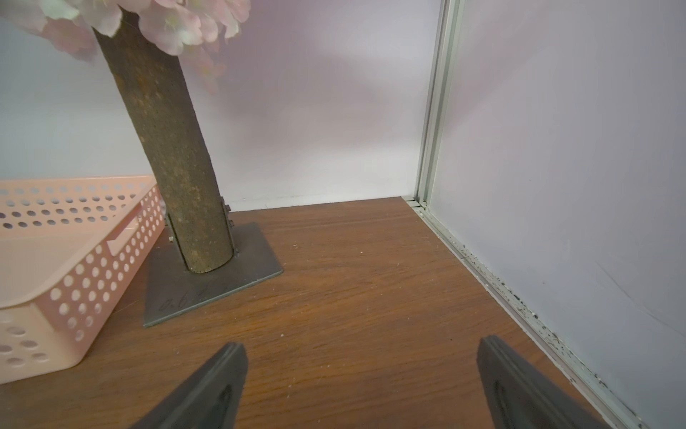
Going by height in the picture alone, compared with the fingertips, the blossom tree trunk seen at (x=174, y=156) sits higher.
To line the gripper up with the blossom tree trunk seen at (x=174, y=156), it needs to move 18.0 cm to the left.
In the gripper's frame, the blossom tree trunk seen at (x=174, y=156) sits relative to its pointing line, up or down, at 3.0 cm up.
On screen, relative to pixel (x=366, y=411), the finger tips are higher.
